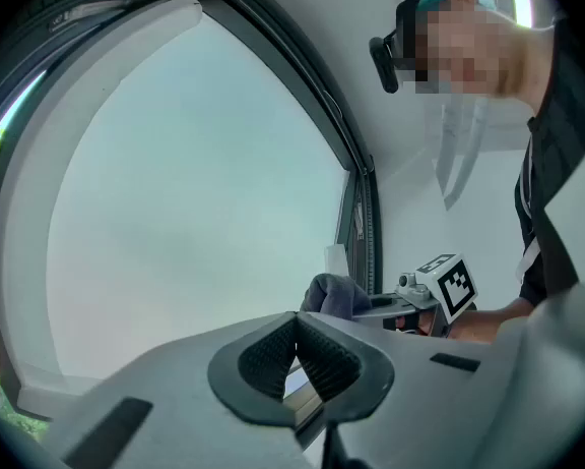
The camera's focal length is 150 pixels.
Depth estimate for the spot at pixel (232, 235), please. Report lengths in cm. 28.4
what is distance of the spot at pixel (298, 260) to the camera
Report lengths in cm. 44.8
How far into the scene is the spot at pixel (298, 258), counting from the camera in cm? 44.8
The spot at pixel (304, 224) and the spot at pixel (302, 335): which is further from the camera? spot at pixel (304, 224)
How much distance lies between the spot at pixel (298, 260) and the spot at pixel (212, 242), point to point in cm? 25.8
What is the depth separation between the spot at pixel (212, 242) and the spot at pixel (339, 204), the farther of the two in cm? 36.6
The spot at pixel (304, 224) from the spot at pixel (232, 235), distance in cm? 23.6
